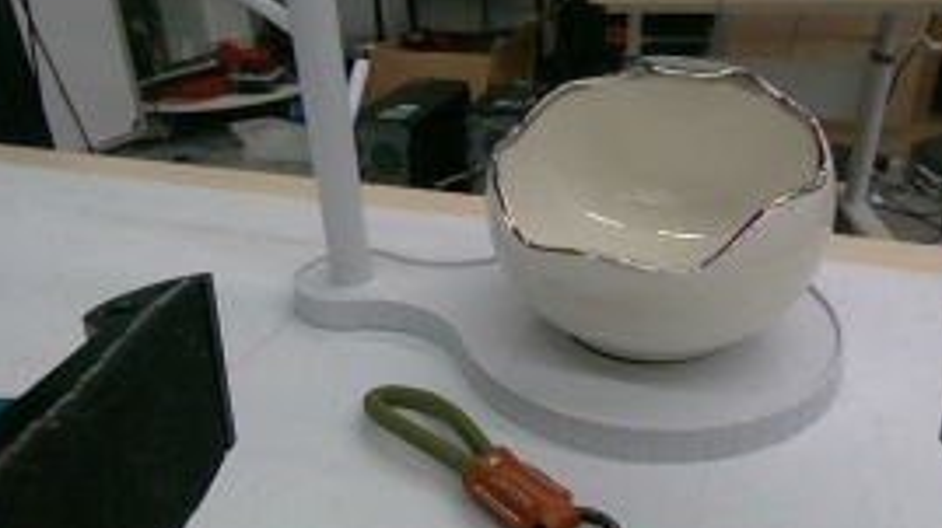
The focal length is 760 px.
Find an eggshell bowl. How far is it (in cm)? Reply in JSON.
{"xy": [663, 211], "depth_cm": 35.3}
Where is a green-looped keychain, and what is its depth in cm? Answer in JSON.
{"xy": [558, 526], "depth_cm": 23.8}
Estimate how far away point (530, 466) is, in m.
0.26
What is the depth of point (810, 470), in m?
0.27
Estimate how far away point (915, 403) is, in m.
0.30
